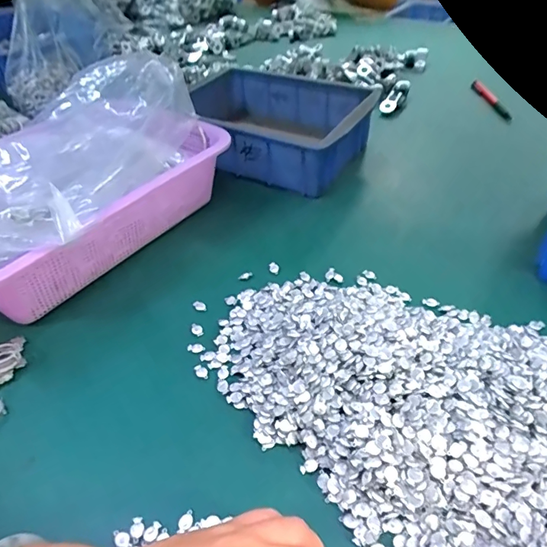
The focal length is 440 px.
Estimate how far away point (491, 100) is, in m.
0.680
